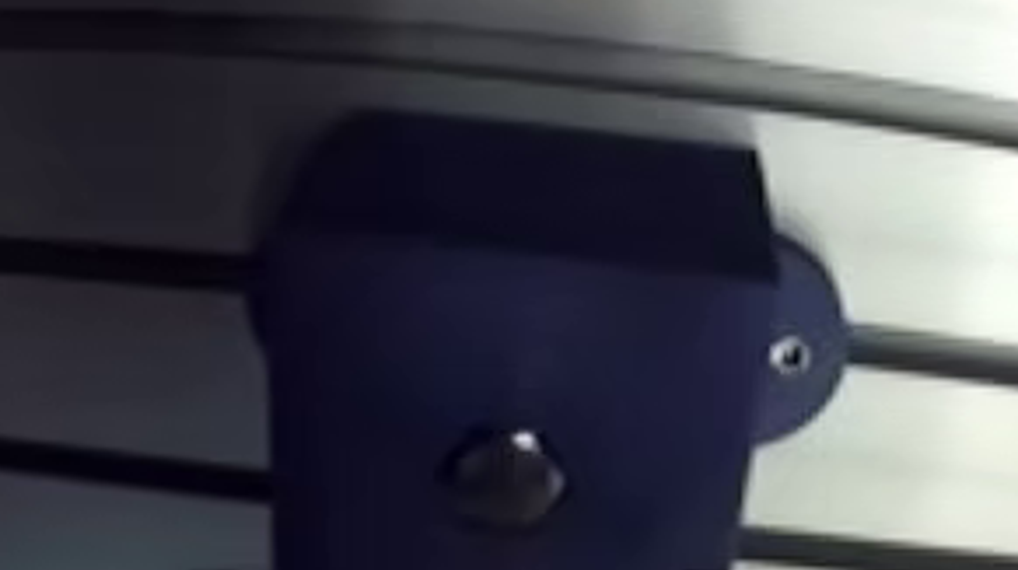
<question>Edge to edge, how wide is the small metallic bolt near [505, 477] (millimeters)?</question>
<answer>18 mm</answer>
